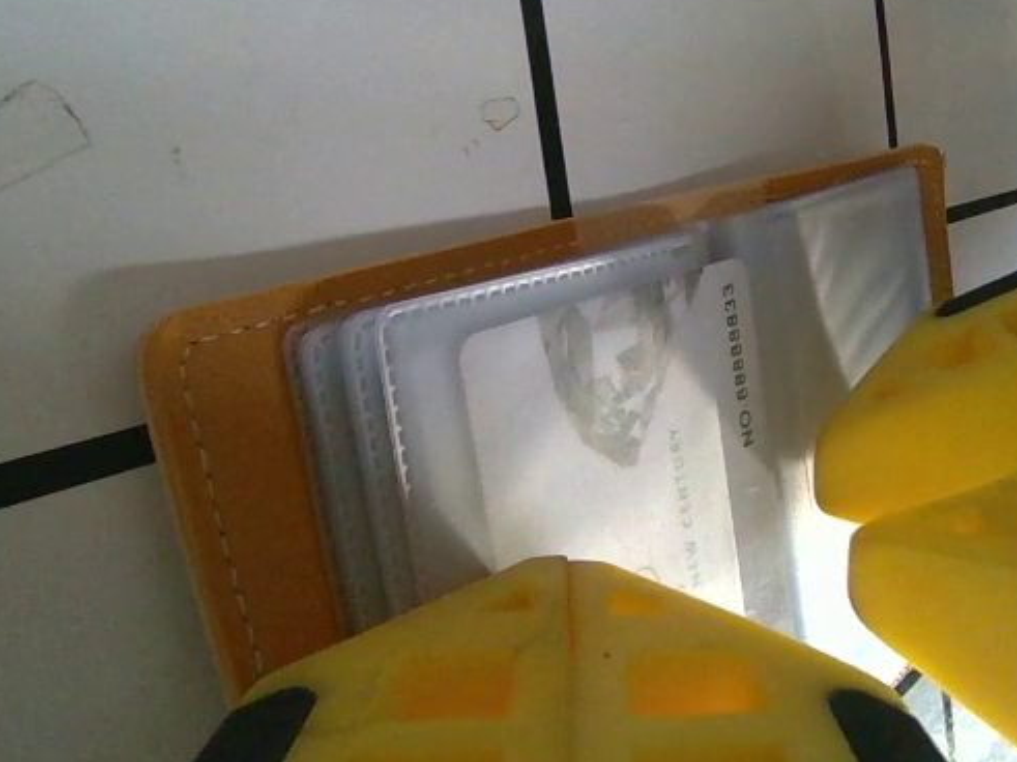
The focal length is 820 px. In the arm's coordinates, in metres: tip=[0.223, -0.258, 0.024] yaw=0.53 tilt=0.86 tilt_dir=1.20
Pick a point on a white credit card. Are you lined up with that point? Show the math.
White credit card: pixel (599, 398)
Spot straight below the gripper: (476, 573)
Gap right in the picture ≈ 0.009 m
Gap up in the picture ≈ 0.023 m
Picture right, in the arm's axes = (cos(yaw), sin(yaw)) = (cos(0.53), sin(0.53)) = (0.863, 0.506)
Picture up, in the arm's axes = (-sin(yaw), cos(yaw)) = (-0.506, 0.863)
Move = gap right × picture right + gap up × picture up = 0.009 × (0.863, 0.506) + 0.023 × (-0.506, 0.863) = (-0.004, 0.024) m
Target = tip + move = (0.223, -0.258) + (-0.004, 0.024) = (0.219, -0.234) m
Length of the move = √((-0.004)² + 0.024²) = 0.024 m
Lined up (within 0.02 m)? 0.024 ≥ 0.02, so no
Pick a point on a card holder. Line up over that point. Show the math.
Card holder: pixel (230, 435)
Spot straight below the gripper: (476, 573)
Gap right in the picture ≈ -0.035 m
Gap up in the picture ≈ 0.022 m
Picture right, in the arm's axes = (cos(yaw), sin(yaw)) = (cos(0.53), sin(0.53)) = (0.863, 0.506)
Picture up, in the arm's axes = (-sin(yaw), cos(yaw)) = (-0.506, 0.863)
Move = gap right × picture right + gap up × picture up = -0.035 × (0.863, 0.506) + 0.022 × (-0.506, 0.863) = (-0.041, 0.001) m
Target = tip + move = (0.223, -0.258) + (-0.041, 0.001) = (0.182, -0.257) m
Length of the move = √((-0.041)² + 0.001²) = 0.041 m
Lined up to begin with (within 0.02 m)? 0.041 ≥ 0.02, so no
